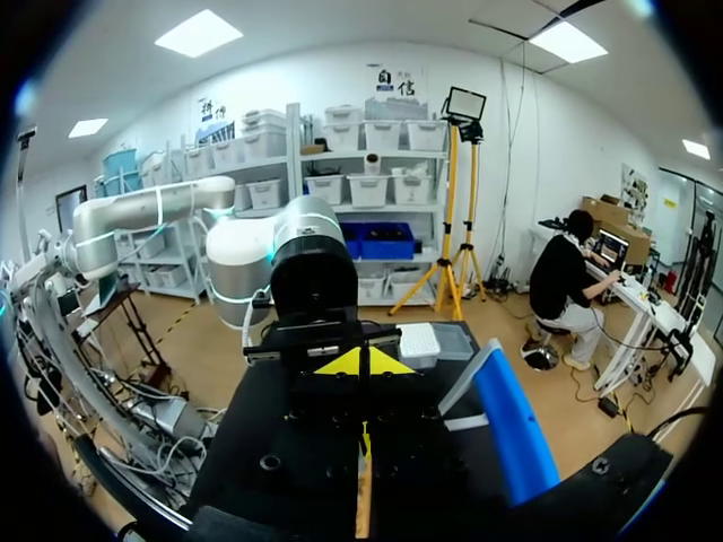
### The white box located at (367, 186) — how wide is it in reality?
About 0.242 meters

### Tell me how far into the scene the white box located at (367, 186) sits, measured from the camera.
About 1.618 meters

